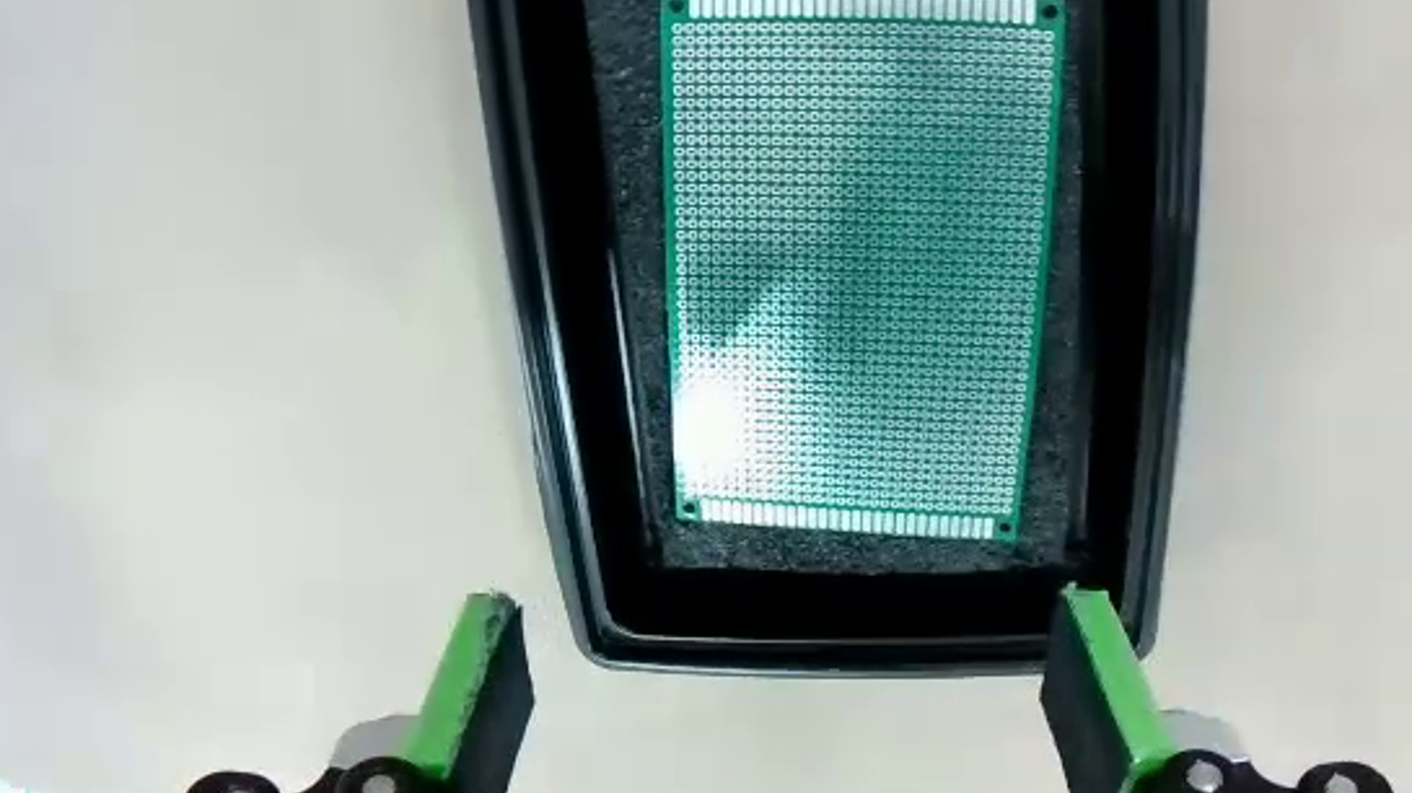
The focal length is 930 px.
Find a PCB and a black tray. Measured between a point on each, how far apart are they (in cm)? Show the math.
PCB: pixel (861, 255), depth ≈ 19.1 cm
Black tray: pixel (519, 229), depth ≈ 18.1 cm
Difference across the image ≈ 6.9 cm
Depth difference = 19.1 - 18.1 = 1.0 cm
Distance = √(difference across the image² + depth difference²) = √(6.9² + 1.0²) = 7.0 cm
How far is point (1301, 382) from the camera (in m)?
0.202
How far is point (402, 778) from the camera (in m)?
0.093
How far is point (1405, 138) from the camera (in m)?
0.177
